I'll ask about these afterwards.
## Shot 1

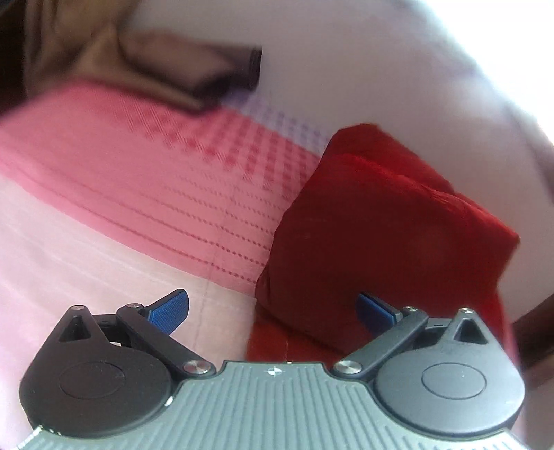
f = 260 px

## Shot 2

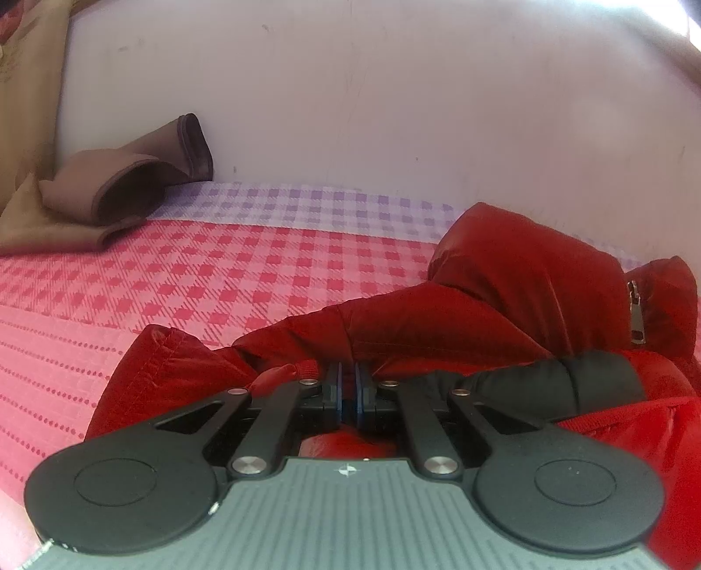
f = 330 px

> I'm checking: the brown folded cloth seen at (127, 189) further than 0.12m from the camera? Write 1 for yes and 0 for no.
1
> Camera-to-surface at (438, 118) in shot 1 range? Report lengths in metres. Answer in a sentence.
Along the camera's viewing axis, the surface at (438, 118) in shot 1 is 0.396m out.
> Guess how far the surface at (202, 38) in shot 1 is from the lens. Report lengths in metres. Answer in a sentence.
Relative to the camera, the surface at (202, 38) in shot 1 sits at a depth of 0.389m.
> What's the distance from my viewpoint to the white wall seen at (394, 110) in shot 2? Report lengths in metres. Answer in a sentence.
The camera depth at the white wall seen at (394, 110) in shot 2 is 0.320m.
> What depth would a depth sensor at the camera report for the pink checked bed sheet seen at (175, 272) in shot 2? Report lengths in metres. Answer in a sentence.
The distance between the camera and the pink checked bed sheet seen at (175, 272) in shot 2 comes out to 0.229m.
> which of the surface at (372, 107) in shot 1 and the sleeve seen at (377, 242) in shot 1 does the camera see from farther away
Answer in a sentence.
Of the surface at (372, 107) in shot 1 and the sleeve seen at (377, 242) in shot 1, the one farther from the camera is the surface at (372, 107) in shot 1.
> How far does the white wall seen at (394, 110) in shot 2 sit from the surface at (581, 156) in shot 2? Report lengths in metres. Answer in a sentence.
The real-world distance between the surface at (581, 156) in shot 2 and the white wall seen at (394, 110) in shot 2 is approximately 0.247m.
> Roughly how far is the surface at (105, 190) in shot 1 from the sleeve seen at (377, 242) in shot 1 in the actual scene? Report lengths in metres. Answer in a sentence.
From the surface at (105, 190) in shot 1 to the sleeve seen at (377, 242) in shot 1 it is 0.219m.
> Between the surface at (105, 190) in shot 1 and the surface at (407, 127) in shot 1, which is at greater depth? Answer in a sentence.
Between the surface at (105, 190) in shot 1 and the surface at (407, 127) in shot 1, the one lying at greater depth is the surface at (407, 127) in shot 1.
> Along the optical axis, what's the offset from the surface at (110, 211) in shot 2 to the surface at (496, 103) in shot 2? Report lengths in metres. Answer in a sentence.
Along the optical axis, the surface at (496, 103) in shot 2 is offset behind the surface at (110, 211) in shot 2 by 0.042m.
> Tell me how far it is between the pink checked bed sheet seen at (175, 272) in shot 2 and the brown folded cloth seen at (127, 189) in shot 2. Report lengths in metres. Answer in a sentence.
The distance from the pink checked bed sheet seen at (175, 272) in shot 2 to the brown folded cloth seen at (127, 189) in shot 2 is 0.143m.
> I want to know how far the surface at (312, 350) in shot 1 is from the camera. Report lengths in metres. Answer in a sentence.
The surface at (312, 350) in shot 1 appears at a camera distance of 0.162m.
